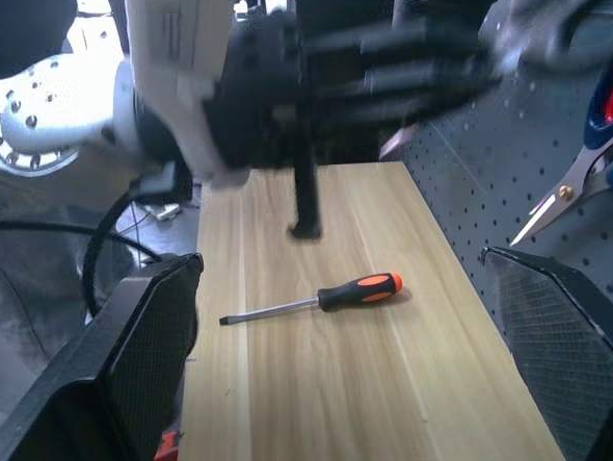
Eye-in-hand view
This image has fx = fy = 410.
the point at x=294, y=340 distance from viewpoint (centimeters): 40
the point at x=260, y=336 distance from viewpoint (centimeters): 41
the point at x=36, y=202 distance from viewpoint (centimeters): 22
the point at x=243, y=236 distance from viewpoint (centimeters): 53
